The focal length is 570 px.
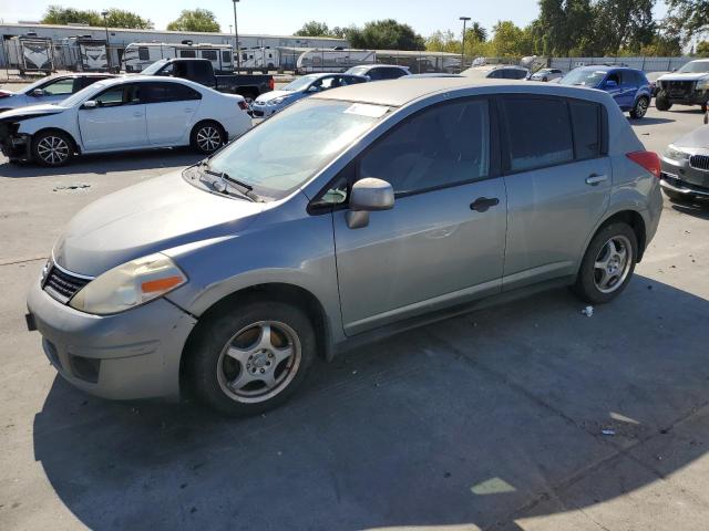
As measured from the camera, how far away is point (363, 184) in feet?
10.1

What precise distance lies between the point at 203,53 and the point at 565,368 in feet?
121

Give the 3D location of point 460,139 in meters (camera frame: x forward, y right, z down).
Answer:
(3.72, 0.69, -0.82)

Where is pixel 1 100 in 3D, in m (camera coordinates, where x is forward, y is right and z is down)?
(13.05, -8.03, -3.77)

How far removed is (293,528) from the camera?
8.12 feet

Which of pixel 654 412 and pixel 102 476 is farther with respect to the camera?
pixel 654 412

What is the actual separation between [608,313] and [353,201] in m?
2.68

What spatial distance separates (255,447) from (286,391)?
1.31 feet

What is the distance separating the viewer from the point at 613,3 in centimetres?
7688

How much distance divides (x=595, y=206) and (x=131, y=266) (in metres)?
3.29

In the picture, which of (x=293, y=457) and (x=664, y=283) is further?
(x=664, y=283)

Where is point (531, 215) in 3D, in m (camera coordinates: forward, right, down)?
(3.94, 1.21, -0.35)

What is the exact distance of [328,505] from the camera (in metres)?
2.60

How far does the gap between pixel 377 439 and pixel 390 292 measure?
2.87 ft

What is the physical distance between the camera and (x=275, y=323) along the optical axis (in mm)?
3119

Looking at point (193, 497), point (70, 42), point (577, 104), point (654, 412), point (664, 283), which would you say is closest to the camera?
point (193, 497)

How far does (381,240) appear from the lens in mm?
3316

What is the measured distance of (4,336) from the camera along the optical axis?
4.13 meters

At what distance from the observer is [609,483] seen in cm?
275

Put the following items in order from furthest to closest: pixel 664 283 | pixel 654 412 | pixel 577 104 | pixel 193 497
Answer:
pixel 664 283
pixel 577 104
pixel 654 412
pixel 193 497

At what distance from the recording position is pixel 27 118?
33.9 feet

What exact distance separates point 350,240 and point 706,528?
2.14m

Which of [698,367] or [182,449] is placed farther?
[698,367]
